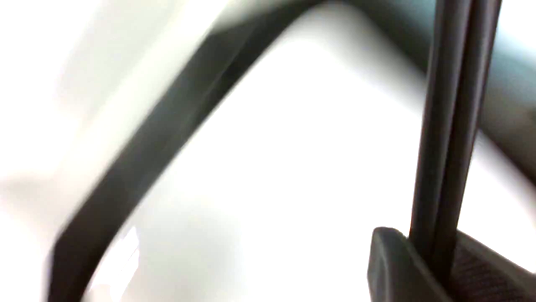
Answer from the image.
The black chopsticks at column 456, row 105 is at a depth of 0.096 m.
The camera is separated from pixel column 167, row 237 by 0.280 m.
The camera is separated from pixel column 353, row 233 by 0.270 m.
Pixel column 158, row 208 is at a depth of 0.282 m.
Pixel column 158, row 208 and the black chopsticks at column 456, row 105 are 0.234 m apart.
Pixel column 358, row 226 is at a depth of 0.271 m.
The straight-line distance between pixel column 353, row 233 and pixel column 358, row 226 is 0.007 m.
